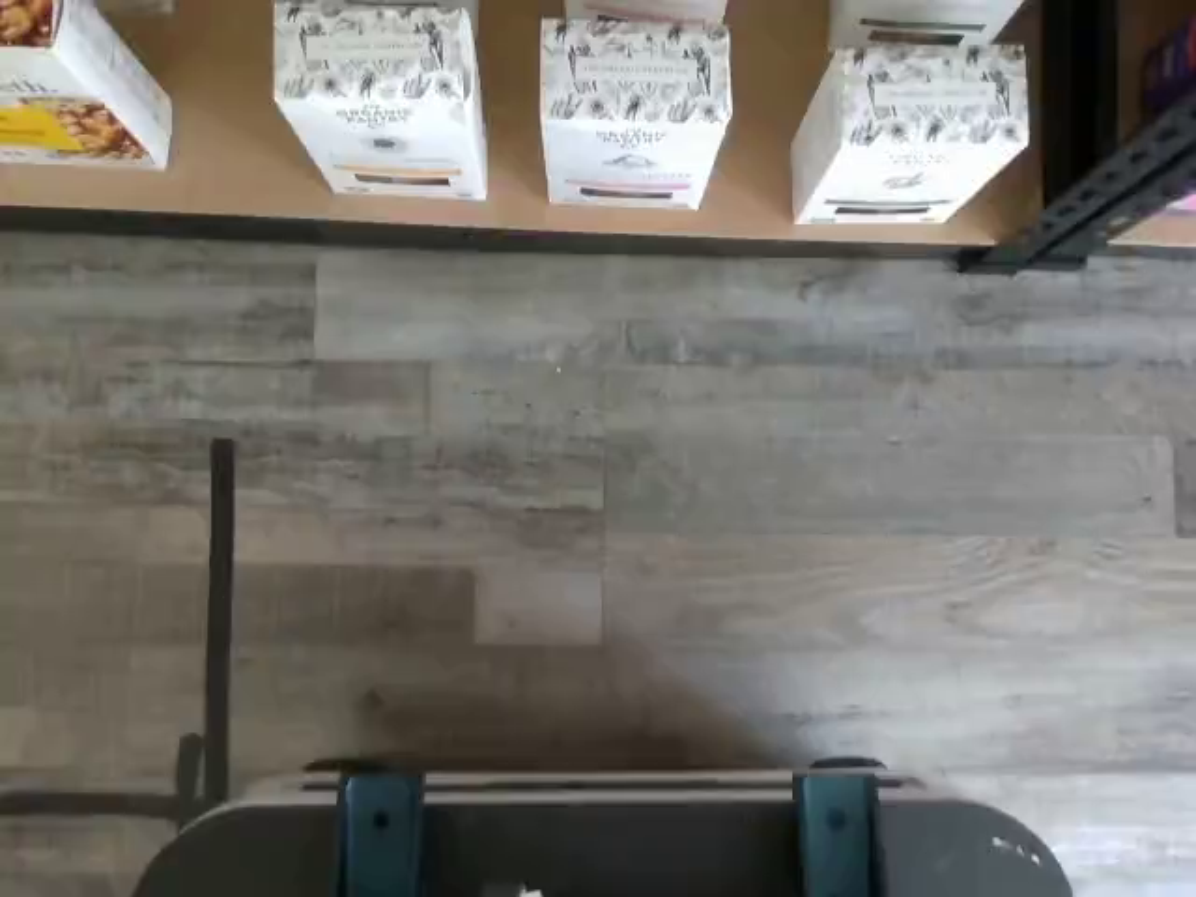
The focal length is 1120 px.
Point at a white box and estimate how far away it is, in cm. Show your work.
Pixel: (632, 92)
Edge pixels: (541, 111), (730, 117)
Apparent size = √((730 - 541)² + (117 - 111)²) = 189 px
Physical size ≈ 12.0 cm
Distance from the camera = focal length · physical size / apparent size = 1120 · 12.0 / 189 = 71.1 cm
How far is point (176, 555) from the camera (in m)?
0.933
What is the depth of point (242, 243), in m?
0.957
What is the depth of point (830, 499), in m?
0.952
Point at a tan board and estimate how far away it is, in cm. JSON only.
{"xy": [238, 163], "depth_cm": 88.8}
